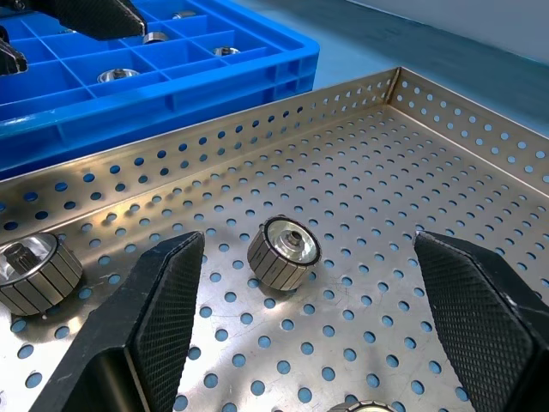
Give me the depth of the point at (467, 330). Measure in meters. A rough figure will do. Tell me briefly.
Roughly 0.07m.
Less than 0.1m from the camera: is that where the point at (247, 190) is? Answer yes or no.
No
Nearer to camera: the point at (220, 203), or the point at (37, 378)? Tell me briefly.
It looks like the point at (37, 378) is nearer.
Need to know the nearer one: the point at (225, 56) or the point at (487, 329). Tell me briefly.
The point at (487, 329), I think.
